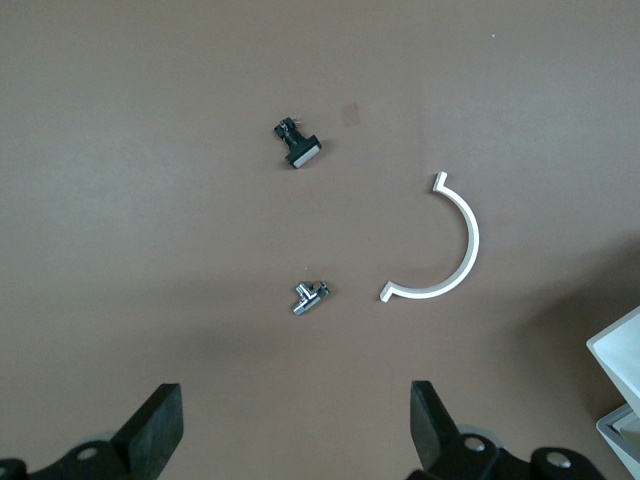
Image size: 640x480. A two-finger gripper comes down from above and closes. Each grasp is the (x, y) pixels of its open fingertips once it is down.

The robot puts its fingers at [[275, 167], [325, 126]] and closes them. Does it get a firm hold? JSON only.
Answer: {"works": true}

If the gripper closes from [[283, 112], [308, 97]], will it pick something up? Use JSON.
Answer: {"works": false, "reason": "misses"}

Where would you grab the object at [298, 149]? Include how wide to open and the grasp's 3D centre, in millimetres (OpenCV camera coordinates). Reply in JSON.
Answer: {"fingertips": [[277, 158], [307, 130]], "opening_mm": 57, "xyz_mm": [-42, -138, 535]}

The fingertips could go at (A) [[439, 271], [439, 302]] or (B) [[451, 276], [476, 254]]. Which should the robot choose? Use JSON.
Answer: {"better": "A", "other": "too_narrow"}

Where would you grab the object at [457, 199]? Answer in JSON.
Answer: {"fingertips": [[455, 257], [476, 266]]}

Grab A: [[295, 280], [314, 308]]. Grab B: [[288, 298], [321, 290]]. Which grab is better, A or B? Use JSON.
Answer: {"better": "A", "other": "finger_hits_object"}

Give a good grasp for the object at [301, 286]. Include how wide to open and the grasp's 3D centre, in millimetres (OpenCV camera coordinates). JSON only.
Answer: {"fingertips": [[294, 277], [318, 309]], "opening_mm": 57, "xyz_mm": [-24, 71, 559]}

